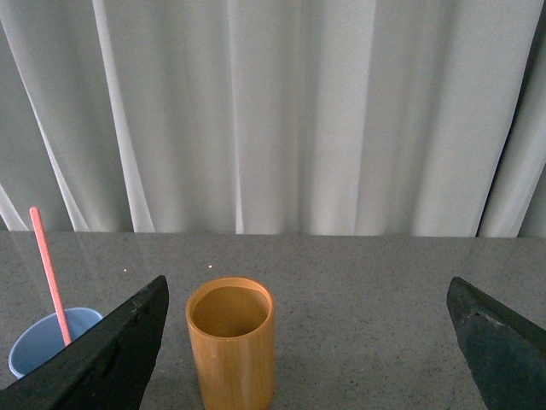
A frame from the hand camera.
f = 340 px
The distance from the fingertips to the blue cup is 0.35 m.
